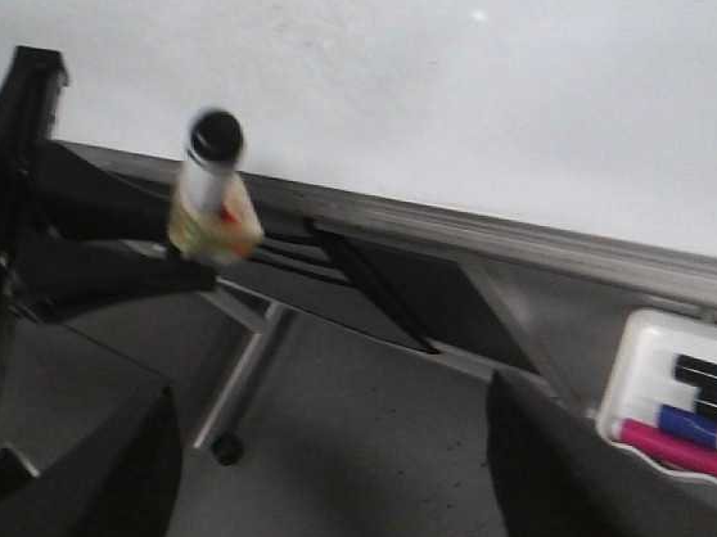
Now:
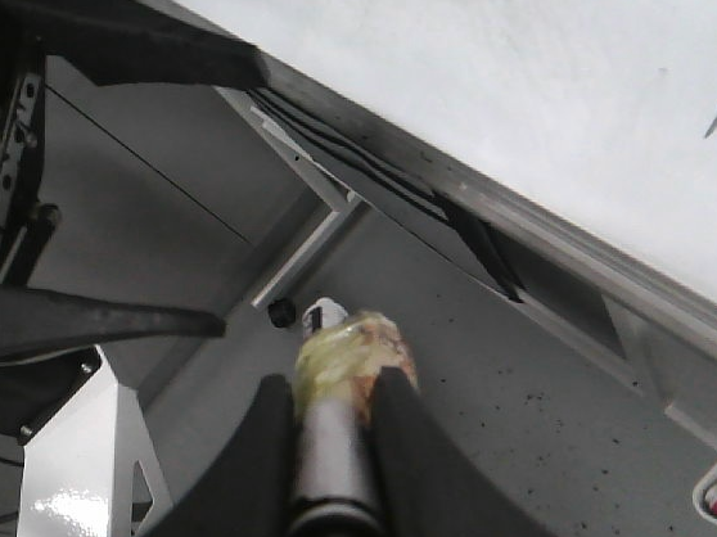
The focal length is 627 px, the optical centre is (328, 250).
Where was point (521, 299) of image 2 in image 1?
[437, 350]
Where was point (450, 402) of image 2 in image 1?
[413, 492]
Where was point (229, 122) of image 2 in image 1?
hidden
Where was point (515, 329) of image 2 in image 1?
[454, 400]
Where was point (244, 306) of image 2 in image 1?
[188, 451]
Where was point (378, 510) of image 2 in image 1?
on the gripper
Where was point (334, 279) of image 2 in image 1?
[272, 402]
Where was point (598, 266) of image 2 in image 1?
[442, 229]
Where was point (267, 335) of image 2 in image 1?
[218, 477]
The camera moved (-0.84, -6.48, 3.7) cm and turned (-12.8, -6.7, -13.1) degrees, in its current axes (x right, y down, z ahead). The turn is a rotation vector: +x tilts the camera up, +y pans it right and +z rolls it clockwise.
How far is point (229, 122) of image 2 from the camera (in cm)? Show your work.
Same point in image 1: hidden, so can't triangulate
Depth ≈ 116.4 cm
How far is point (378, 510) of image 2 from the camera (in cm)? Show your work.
Same point in image 1: it moves with the camera, so can't triangulate
Depth ≈ 8.2 cm
